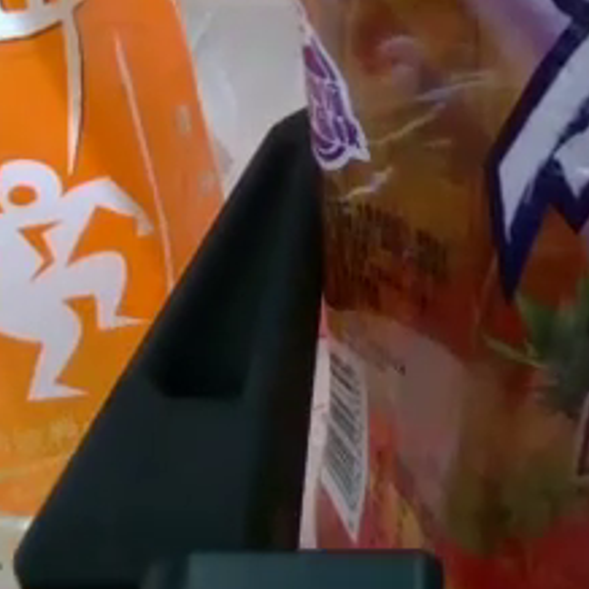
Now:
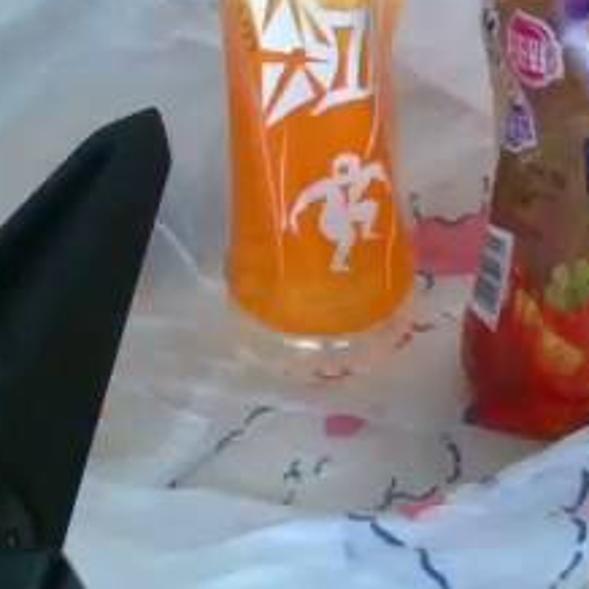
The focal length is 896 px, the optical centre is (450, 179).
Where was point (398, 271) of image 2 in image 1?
hidden
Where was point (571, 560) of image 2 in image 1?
out of view
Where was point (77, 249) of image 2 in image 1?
on the gripper
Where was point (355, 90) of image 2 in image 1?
out of view
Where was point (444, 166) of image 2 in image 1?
hidden
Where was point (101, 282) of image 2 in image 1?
on the gripper
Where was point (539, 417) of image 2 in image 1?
out of view
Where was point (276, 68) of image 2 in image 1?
out of view
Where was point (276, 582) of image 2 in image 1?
out of view
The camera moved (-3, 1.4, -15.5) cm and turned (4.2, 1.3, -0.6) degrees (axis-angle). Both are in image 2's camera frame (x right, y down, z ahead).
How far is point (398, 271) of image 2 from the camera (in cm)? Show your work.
Match in image 1: hidden, so can't triangulate
Estimated depth ≈ 31.1 cm
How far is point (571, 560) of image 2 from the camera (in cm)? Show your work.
Match in image 1: out of view, so can't triangulate
Estimated depth ≈ 21.7 cm
